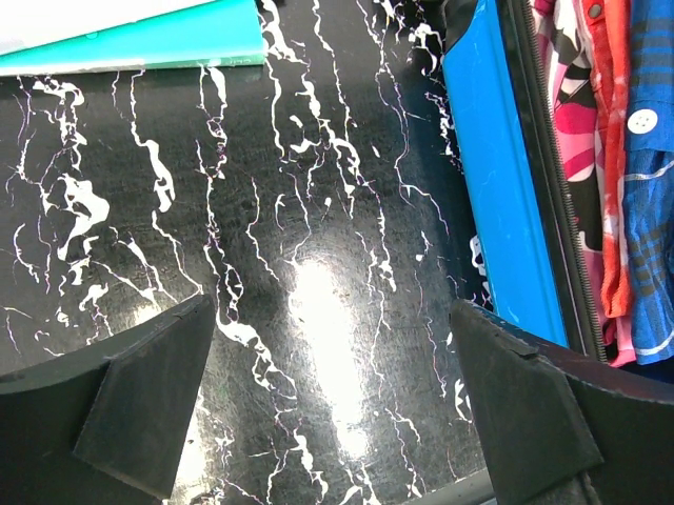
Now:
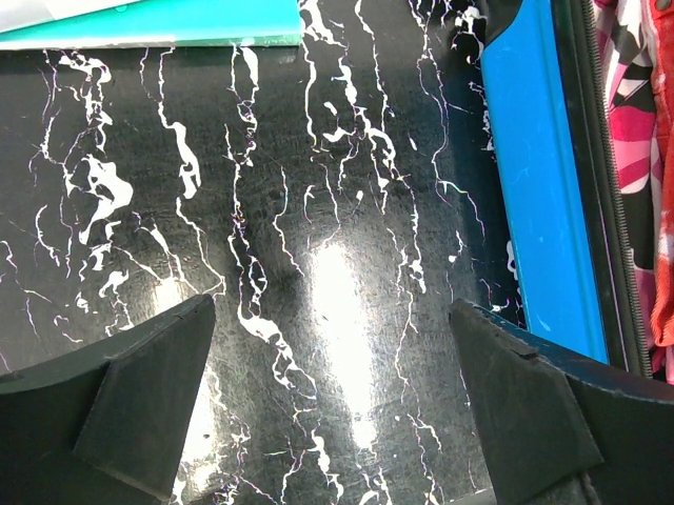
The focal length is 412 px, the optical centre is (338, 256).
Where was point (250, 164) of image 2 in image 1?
[221, 177]
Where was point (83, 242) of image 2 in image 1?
[62, 258]
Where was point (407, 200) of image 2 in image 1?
[373, 204]
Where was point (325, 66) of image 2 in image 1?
[289, 83]
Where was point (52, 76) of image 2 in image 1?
[26, 101]
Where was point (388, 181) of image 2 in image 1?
[354, 187]
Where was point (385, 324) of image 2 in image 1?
[359, 323]
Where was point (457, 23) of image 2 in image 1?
[411, 39]
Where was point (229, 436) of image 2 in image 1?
[212, 440]
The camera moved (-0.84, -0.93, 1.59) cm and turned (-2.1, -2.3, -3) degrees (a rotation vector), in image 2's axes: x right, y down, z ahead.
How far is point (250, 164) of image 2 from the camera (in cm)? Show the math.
Match in image 1: (221, 177)
Lens distortion: small
With the camera's turn undone = (221, 177) rotated by (2.1, 2.3, 3) degrees = (242, 157)
Shift in x = 242 - 250 = -8 px, too small to triangulate
Depth ≈ 29.3 cm
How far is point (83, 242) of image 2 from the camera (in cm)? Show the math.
Match in image 1: (62, 258)
Lens distortion: small
With the camera's turn undone = (62, 258) rotated by (2.1, 2.3, 3) degrees = (86, 229)
Shift in y = 229 - 242 = -13 px
Pixels from centre = 229 - 256 = -27 px
Depth = (focal length * move down - pixels from centre * move ahead) / shift = (412 * (-0.93) - (-27) * 1.59) / (-13) = (-383.16 - (-42.93)) / (-13) = -340.23 / (-13) = 26.2 cm
